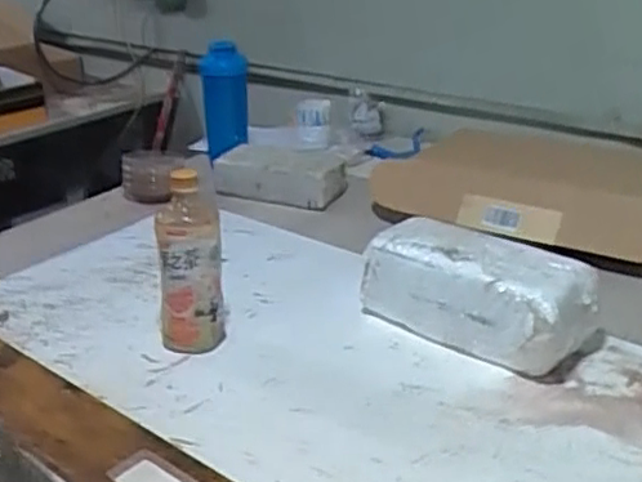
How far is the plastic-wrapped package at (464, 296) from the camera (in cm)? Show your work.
Endpoints: (363, 256), (597, 331)
Actual span ≈ 27.6 cm
Apparent span = sqrt((597 - 363)^2 + (331 - 256)^2) = 246 px
Focal length ≈ 780 px
Depth = focal length * actual span / apparent span = 780 * 27.6 / 246 = 87.5 cm
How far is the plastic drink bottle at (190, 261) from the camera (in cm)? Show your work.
Endpoints: (184, 167), (195, 354)
Actual span ≈ 20.6 cm
Apparent span = sqrt((195 - 184)^2 + (354 - 167)^2) = 187 px
Depth = focal length * actual span / apparent span = 780 * 20.6 / 187 = 85.9 cm
